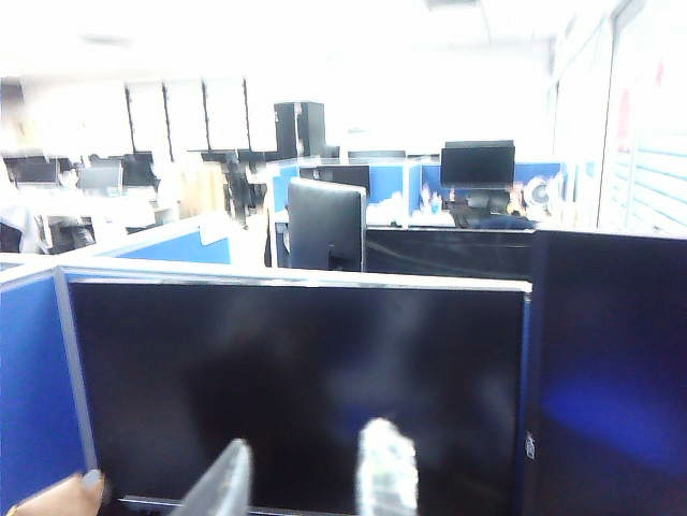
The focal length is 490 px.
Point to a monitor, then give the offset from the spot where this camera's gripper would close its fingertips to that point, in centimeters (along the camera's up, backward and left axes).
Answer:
(301, 386), offset (-14.3, -58.0, 5.8)

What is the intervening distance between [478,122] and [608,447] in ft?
14.324

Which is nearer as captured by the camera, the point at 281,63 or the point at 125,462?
the point at 125,462

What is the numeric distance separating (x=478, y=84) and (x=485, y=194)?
1419 millimetres

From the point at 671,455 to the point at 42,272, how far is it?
3.330 ft

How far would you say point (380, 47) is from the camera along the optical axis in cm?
463.6

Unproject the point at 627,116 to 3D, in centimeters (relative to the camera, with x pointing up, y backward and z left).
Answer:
(62.8, -220.8, -125.0)

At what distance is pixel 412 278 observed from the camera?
25.71 inches

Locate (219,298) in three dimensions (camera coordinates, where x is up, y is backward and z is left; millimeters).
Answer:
(-57, -667, 178)

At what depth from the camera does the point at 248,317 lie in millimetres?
667

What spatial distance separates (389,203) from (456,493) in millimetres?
3374

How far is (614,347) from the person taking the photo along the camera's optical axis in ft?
1.754

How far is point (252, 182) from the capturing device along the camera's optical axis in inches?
202.93

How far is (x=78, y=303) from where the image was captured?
70.1 cm

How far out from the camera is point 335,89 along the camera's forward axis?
15.822ft

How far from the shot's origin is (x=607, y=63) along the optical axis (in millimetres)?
2654

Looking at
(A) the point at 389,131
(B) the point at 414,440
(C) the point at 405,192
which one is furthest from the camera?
(A) the point at 389,131
